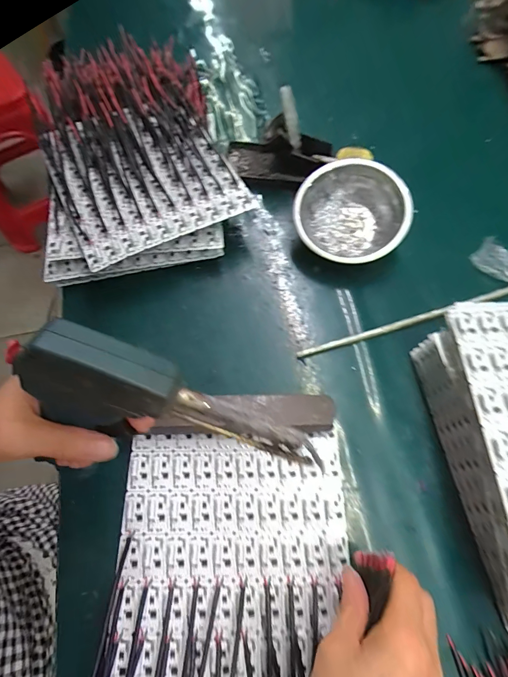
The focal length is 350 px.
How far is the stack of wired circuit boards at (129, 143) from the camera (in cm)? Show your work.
Edges: (123, 30), (123, 274)
Physical size ≈ 32.4 cm
Size in the image = 274 - 30 = 244 px
Depth = focal length · physical size / size in the image = 350 · 32.4 / 244 = 46.5 cm
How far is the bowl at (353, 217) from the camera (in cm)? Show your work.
Edges: (292, 211), (414, 211)
Physical size ≈ 14.8 cm
Size in the image = 414 - 292 = 122 px
Depth = focal length · physical size / size in the image = 350 · 14.8 / 122 = 42.5 cm
